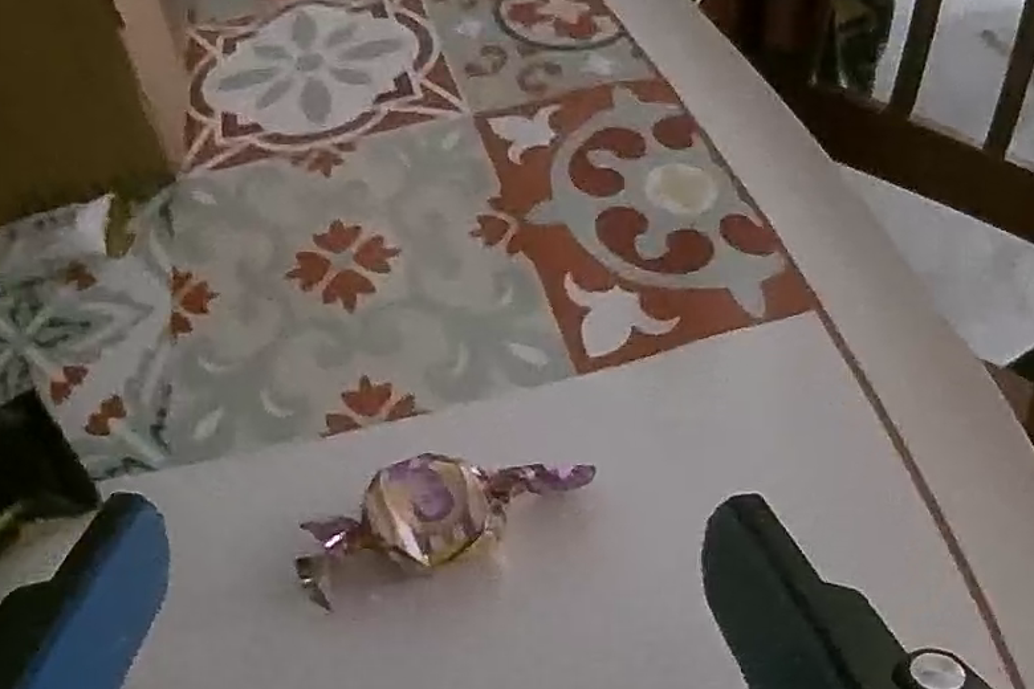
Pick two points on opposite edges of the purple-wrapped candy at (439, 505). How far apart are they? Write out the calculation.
Actual size ≈ 1.9 cm
Edge pixels: (420, 455), (459, 557)
Apparent size = sqrt((459 - 420)^2 + (557 - 455)^2) = 109 px
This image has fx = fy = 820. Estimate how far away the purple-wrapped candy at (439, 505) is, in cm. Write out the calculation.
Distance = focal length * actual size / apparent size = 820 * 1.9 / 109 = 14.3 cm
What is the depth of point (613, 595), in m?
0.140
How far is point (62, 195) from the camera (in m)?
0.223
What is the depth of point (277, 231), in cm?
21.5
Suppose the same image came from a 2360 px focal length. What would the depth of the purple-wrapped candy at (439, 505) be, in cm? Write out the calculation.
Distance = focal length * actual size / apparent size = 2360 * 1.9 / 109 = 41.1 cm
